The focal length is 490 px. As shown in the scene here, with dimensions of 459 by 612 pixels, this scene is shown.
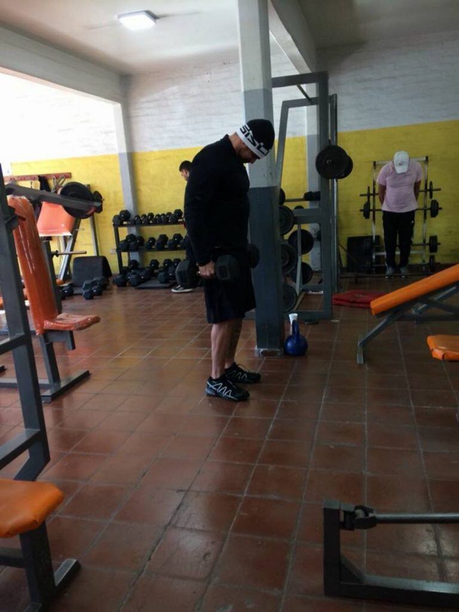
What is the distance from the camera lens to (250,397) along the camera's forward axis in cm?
261

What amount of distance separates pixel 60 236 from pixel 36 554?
6.25 metres

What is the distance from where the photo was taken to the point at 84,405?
2.68 metres

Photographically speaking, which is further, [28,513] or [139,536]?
[139,536]

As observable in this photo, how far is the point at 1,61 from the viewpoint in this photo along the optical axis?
4457 millimetres

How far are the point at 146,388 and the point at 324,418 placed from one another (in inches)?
42.3

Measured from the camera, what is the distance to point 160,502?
176cm

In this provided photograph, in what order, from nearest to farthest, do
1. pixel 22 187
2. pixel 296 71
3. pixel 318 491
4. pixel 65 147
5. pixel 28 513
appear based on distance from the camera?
pixel 28 513
pixel 318 491
pixel 22 187
pixel 296 71
pixel 65 147

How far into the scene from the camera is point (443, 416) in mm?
2268

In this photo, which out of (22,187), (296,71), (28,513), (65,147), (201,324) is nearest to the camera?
(28,513)

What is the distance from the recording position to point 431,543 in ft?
4.85

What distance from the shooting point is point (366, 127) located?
5.95 m

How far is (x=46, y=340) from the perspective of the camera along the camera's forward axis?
2.88 m

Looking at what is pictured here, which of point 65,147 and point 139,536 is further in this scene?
point 65,147

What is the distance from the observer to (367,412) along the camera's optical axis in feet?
7.72

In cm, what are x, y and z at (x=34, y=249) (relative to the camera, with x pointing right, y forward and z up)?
(-107, 270, 31)

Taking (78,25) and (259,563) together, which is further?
(78,25)

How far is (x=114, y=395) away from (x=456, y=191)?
4.96m

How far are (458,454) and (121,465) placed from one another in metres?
1.36

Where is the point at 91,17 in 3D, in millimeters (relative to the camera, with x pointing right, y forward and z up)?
(-1232, 4391, 2585)

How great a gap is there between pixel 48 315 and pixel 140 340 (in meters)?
1.09

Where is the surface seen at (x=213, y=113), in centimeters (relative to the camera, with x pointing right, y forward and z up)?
(-21, 633, 248)

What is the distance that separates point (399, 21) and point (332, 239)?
7.95 ft
